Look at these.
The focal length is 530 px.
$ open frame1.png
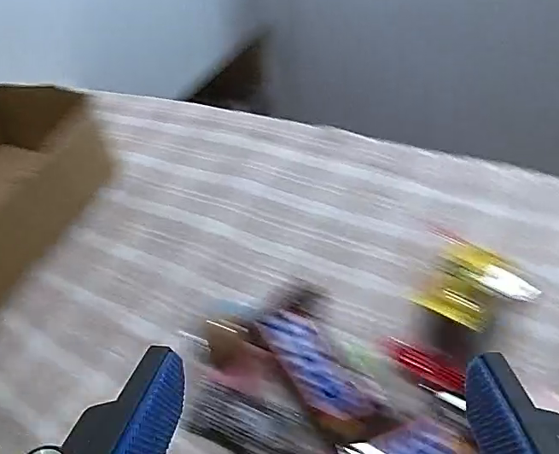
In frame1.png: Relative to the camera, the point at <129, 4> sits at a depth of 55.9 cm.
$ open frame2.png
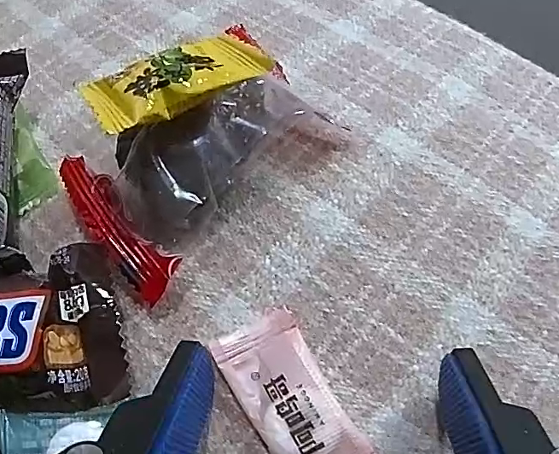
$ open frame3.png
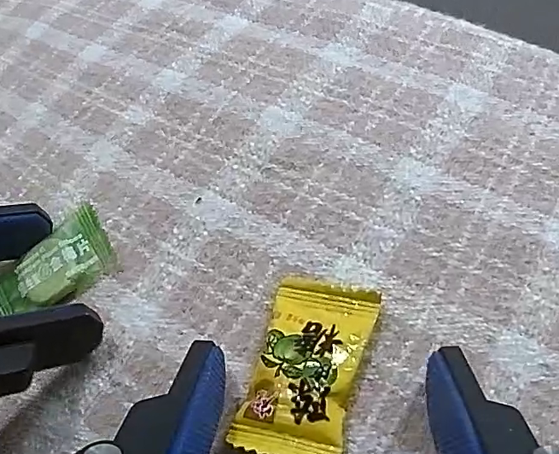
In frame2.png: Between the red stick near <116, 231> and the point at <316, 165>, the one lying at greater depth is the point at <316, 165>.
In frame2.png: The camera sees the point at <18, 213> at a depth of 14.6 cm.
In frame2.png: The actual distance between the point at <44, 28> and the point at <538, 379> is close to 22.0 cm.
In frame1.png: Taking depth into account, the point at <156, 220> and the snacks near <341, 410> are 18.3 cm apart.
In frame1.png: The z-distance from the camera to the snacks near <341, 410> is 20.6 cm.
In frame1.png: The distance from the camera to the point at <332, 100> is 87.8 cm.
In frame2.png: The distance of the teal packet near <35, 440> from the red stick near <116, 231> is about 5.7 cm.
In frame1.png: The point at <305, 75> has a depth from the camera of 87.3 cm.
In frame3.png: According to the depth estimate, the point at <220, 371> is 11.9 cm from the camera.
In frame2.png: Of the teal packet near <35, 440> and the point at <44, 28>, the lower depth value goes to the teal packet near <35, 440>.
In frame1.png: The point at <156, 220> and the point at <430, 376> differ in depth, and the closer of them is the point at <430, 376>.
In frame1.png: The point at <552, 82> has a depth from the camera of 64.5 cm.
